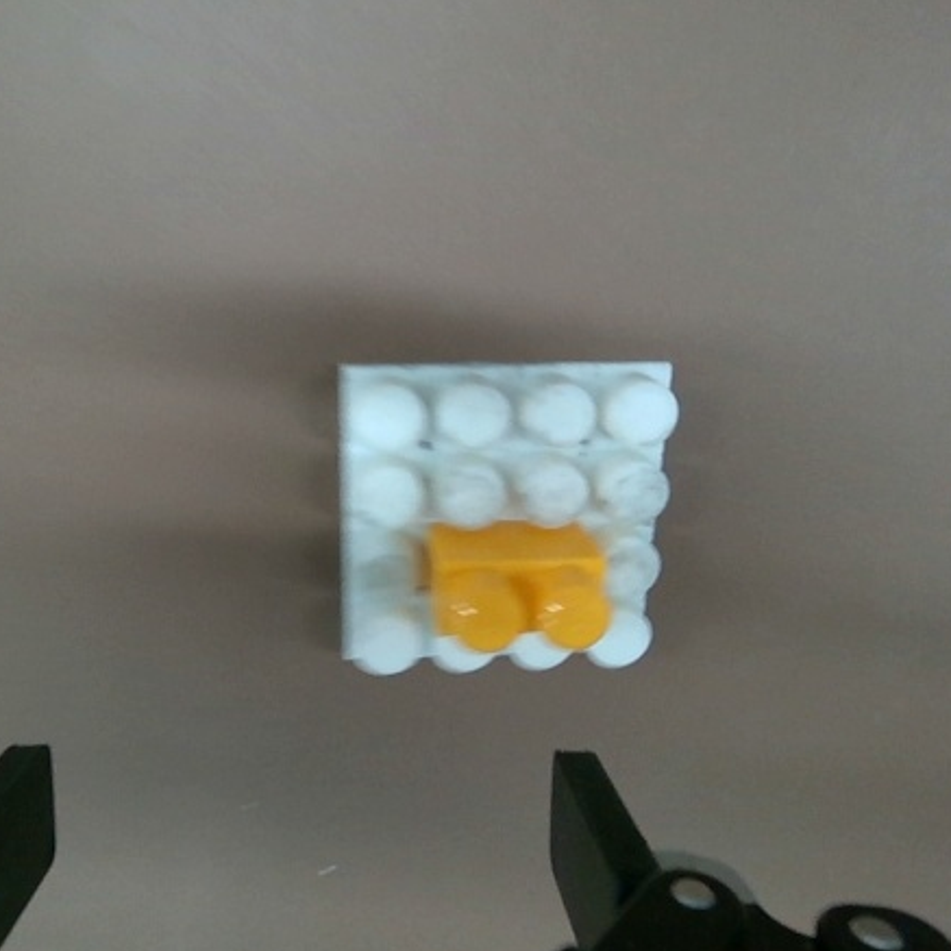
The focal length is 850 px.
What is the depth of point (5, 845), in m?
0.129
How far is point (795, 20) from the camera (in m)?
0.295
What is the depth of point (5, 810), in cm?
13.0
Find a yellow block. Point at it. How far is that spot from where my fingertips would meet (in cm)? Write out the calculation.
Where the fingertips would meet: at (306, 768), depth ≈ 16.4 cm
Yellow block: at (505, 579), depth ≈ 30.6 cm
Forward = object depth − fingertip depth = 30.6 − 16.4 = 14.2 cm
Right of the fingertips ≈ 6.4 cm
Down from the fingertips ≈ -1.5 cm
Distance = √(forward² + right² + down²) = √(14.2² + 6.4² + (-1.5)²) = 15.6 cm
